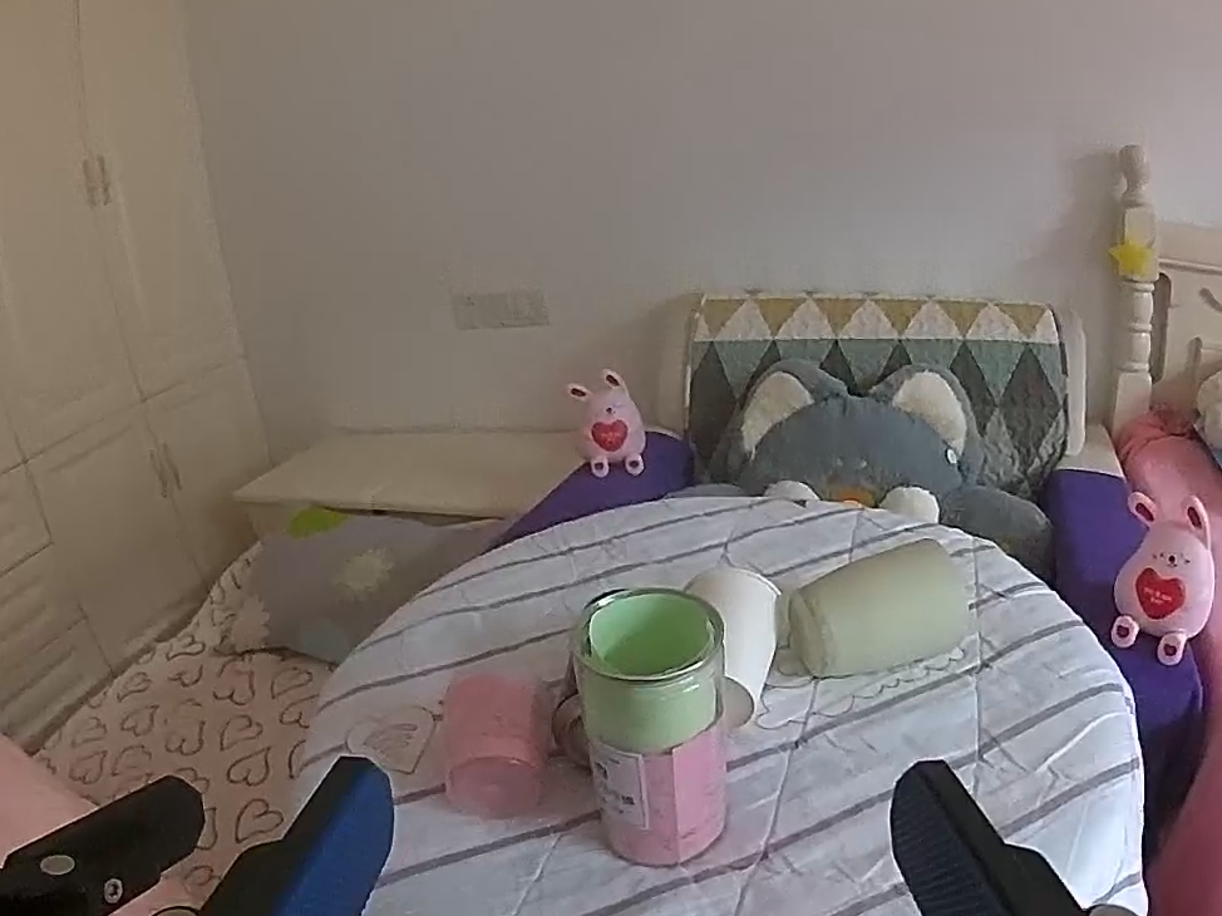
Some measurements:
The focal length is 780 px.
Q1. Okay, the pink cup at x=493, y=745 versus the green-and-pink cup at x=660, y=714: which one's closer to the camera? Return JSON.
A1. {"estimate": "green-and-pink cup"}

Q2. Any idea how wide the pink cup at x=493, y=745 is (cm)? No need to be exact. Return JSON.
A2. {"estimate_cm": 6}

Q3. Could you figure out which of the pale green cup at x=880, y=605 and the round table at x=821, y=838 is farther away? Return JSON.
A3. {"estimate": "pale green cup"}

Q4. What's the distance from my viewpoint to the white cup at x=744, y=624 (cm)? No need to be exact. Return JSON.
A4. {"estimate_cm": 48}

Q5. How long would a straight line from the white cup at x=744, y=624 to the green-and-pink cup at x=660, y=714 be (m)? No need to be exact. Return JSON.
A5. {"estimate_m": 0.16}

